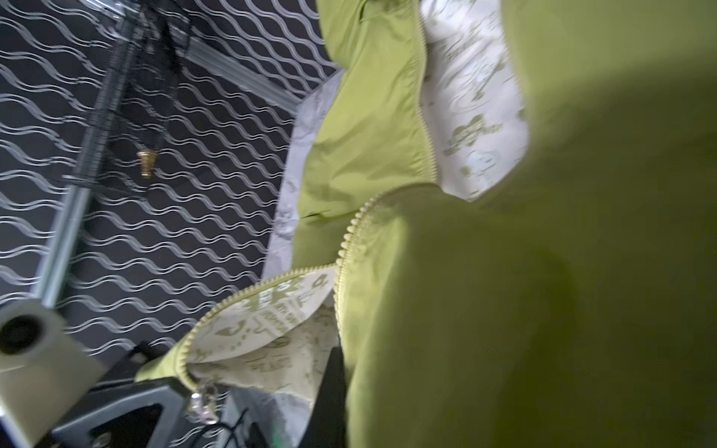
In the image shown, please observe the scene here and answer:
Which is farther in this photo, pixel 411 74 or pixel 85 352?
pixel 411 74

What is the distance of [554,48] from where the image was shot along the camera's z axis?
187 mm

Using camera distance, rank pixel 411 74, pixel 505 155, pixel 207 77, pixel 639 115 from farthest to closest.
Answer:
pixel 207 77
pixel 411 74
pixel 505 155
pixel 639 115

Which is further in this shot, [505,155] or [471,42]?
[471,42]

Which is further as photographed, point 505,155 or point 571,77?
point 505,155

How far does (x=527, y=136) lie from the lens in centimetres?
22.2

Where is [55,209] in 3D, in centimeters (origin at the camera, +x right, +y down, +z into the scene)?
(-56.2, -1.5, 48.4)

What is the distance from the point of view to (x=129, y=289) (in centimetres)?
55.1

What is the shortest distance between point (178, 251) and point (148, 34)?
1.501 ft

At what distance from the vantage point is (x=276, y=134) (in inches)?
30.26

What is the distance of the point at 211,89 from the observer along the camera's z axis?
66.5 cm

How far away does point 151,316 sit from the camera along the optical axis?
57.3cm

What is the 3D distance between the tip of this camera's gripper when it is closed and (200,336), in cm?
11.6

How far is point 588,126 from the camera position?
0.542ft

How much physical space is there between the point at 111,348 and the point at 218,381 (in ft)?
1.86

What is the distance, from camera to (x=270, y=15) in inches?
20.47

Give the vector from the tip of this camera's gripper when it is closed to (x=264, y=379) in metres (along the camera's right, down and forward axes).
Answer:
(-0.059, 0.063, 0.093)

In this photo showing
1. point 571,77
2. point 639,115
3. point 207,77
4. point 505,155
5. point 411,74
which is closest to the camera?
point 639,115

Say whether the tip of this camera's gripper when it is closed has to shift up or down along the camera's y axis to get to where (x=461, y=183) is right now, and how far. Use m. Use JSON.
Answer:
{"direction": "up", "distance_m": 0.085}

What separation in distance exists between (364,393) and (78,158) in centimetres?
71.1

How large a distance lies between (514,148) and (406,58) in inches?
6.39

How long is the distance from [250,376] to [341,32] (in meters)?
0.48

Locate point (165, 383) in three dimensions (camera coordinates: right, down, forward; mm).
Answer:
(-110, 94, 152)

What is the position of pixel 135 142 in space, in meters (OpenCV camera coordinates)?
(-0.473, -0.159, 0.564)

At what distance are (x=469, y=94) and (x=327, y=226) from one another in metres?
0.22

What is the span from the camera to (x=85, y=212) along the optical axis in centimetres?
50.6

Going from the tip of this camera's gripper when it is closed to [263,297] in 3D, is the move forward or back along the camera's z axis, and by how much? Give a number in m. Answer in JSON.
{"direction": "forward", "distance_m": 0.074}
